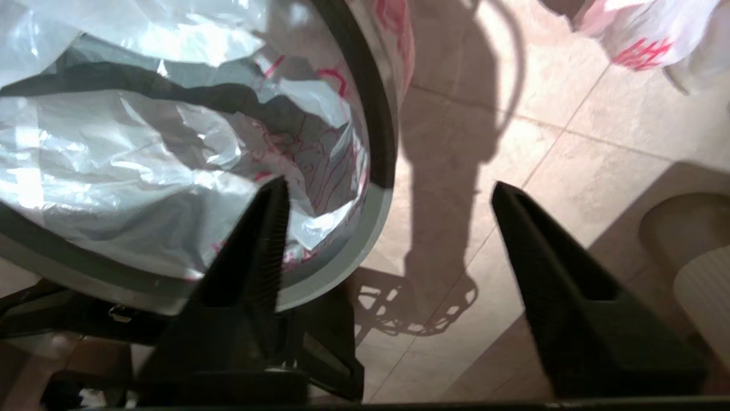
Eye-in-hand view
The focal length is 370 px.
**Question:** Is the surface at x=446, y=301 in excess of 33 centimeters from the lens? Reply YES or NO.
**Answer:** YES

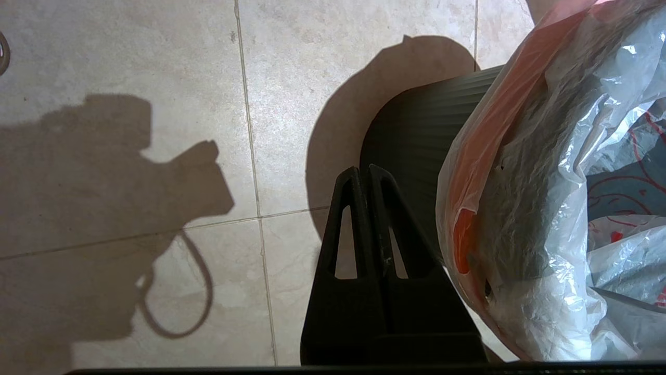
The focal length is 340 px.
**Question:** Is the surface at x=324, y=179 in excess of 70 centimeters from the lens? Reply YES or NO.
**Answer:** NO

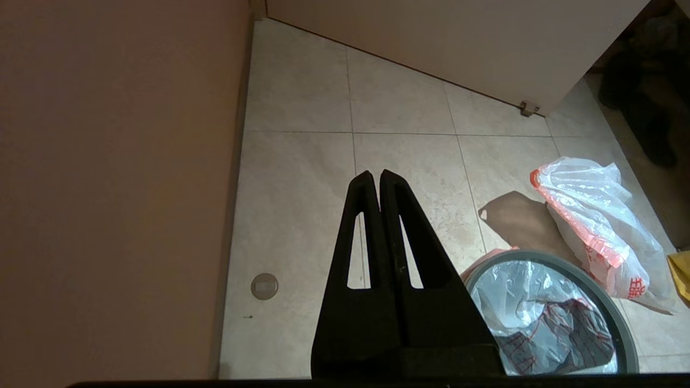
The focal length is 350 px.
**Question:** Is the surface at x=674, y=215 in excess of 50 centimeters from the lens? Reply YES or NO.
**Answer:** YES

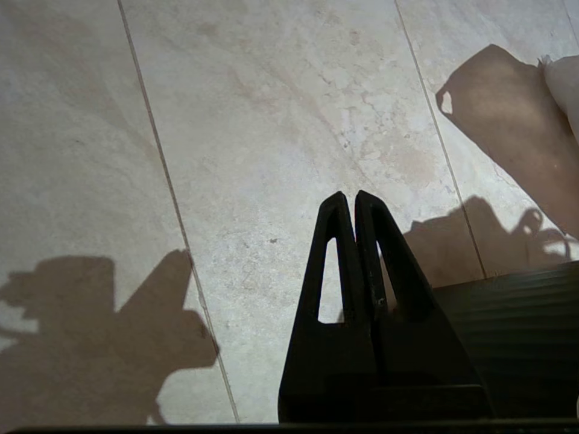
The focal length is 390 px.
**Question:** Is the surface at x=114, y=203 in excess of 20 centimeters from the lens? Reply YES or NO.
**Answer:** YES

